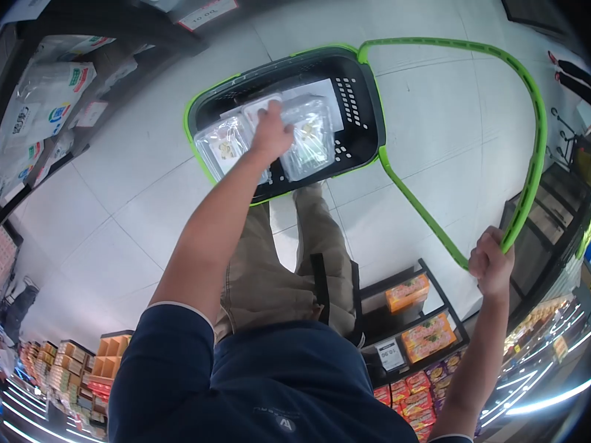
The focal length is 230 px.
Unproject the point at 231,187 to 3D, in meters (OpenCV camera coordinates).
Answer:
(-0.092, -0.049, 0.316)

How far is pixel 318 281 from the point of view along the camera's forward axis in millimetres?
505

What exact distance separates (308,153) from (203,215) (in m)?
0.33

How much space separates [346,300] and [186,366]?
0.44m

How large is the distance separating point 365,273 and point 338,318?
1.32 metres

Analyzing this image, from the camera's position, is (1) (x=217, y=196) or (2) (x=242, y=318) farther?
(2) (x=242, y=318)

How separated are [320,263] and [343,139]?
46.0cm

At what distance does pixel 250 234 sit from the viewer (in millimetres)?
594

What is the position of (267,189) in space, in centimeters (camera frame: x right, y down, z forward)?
(-8.6, -10.2, 70.4)

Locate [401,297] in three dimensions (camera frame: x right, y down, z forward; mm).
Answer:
(858, 603, 1592)

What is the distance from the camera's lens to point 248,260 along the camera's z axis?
50.9 cm

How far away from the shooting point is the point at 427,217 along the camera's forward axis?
0.43 m

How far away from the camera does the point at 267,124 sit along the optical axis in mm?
404

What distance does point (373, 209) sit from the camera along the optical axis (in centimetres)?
130.7

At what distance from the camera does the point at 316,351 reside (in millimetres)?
325

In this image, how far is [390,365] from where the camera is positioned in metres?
1.24

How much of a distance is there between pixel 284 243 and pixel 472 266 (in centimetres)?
103.2

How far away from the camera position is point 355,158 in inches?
26.17

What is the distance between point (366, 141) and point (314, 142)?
21.4 centimetres
